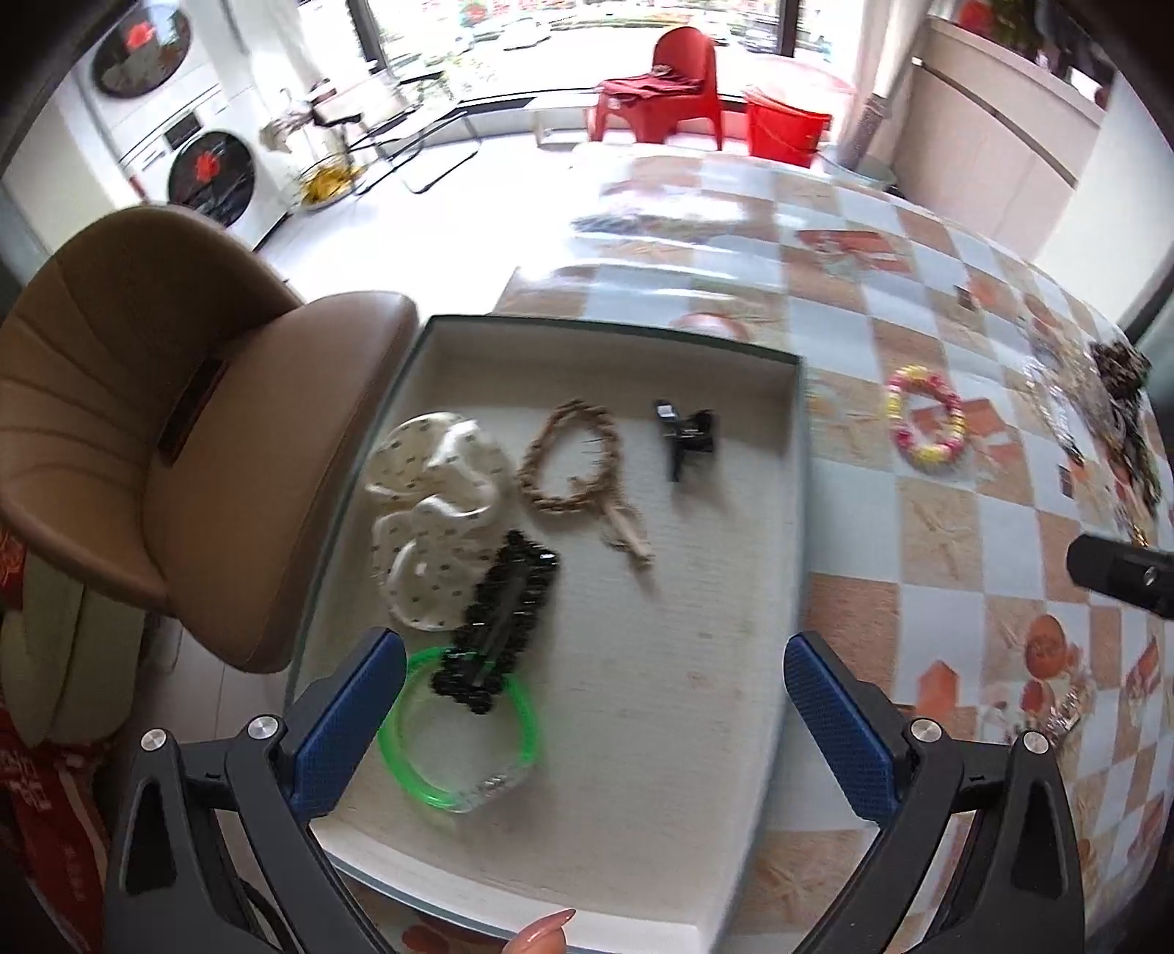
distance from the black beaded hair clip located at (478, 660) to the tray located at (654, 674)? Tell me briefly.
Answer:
approx 8 centimetres
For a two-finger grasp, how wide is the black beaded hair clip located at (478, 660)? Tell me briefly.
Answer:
Probably around 3 centimetres.
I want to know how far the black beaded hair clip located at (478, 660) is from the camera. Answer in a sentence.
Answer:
The camera is 17 centimetres from the black beaded hair clip located at (478, 660).
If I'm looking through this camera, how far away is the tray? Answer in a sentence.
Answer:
The tray sits about 19 centimetres away.
